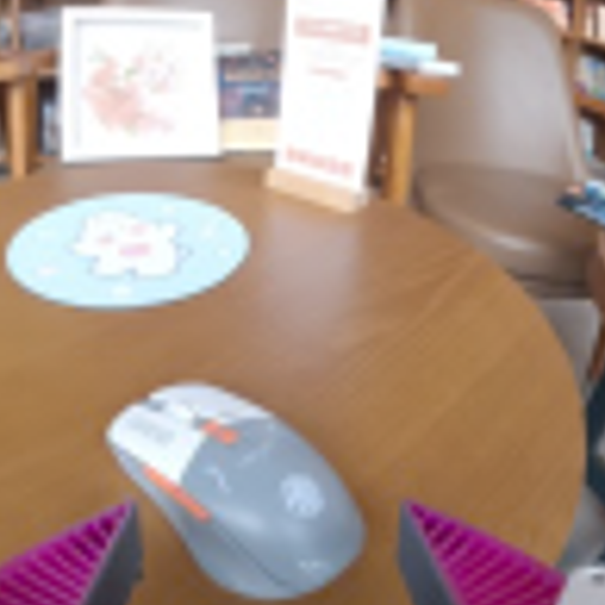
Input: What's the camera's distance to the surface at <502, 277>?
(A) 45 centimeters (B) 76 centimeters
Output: (A) 45 centimeters
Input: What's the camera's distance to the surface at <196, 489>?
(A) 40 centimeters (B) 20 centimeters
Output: (B) 20 centimeters
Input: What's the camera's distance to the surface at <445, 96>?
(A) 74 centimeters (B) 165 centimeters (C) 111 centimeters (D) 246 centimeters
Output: (C) 111 centimeters
